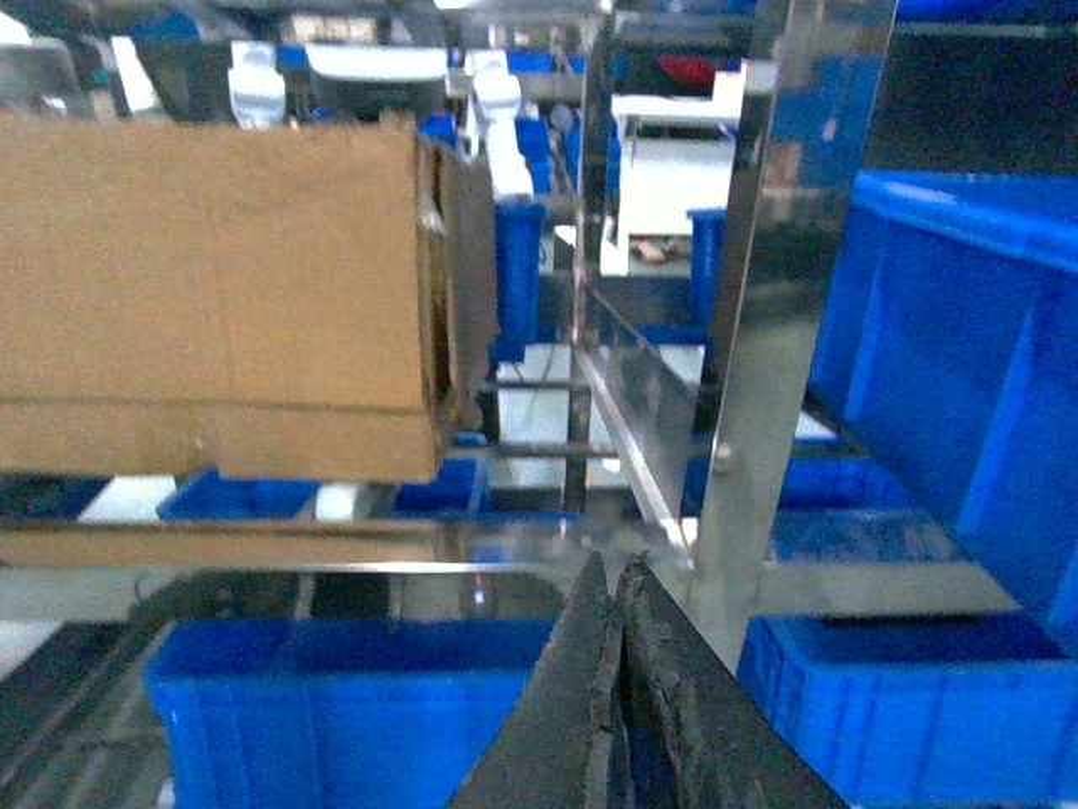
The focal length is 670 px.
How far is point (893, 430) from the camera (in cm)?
43.7
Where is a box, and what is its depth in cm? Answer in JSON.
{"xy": [221, 287], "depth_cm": 34.5}
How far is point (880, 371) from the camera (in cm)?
46.1
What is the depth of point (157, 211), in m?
0.328
